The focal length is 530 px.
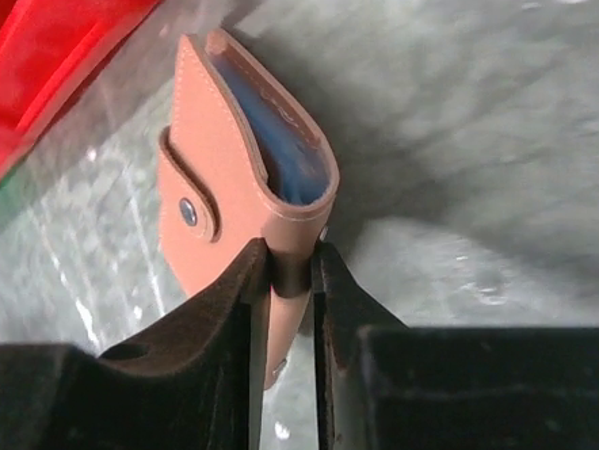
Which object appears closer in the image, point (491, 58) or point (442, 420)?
point (442, 420)

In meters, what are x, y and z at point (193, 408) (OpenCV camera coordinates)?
(-0.011, 0.018, 0.055)

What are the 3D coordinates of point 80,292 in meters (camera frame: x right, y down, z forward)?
(-0.141, 0.043, 0.351)

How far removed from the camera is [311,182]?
0.453 feet

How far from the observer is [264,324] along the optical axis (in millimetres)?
132

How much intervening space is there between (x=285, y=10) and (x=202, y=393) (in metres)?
0.119

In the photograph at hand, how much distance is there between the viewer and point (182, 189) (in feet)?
0.590

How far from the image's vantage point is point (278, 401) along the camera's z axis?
244mm

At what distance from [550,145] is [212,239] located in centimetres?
10.5

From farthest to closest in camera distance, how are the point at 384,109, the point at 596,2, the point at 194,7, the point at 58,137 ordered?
the point at 58,137 > the point at 194,7 > the point at 384,109 > the point at 596,2

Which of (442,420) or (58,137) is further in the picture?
(58,137)

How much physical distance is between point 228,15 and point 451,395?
6.07 inches

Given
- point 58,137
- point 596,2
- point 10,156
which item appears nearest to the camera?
point 596,2

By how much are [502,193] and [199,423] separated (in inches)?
3.85

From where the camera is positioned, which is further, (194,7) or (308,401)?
(308,401)

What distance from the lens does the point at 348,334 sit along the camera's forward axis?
8.1 cm

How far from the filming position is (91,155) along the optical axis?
26.1 cm

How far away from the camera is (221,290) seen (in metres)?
0.105

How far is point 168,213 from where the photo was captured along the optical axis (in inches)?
7.93

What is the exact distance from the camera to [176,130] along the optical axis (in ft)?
0.581

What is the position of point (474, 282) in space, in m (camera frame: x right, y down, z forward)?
(0.048, 0.016, 0.147)

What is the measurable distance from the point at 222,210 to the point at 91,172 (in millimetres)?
135
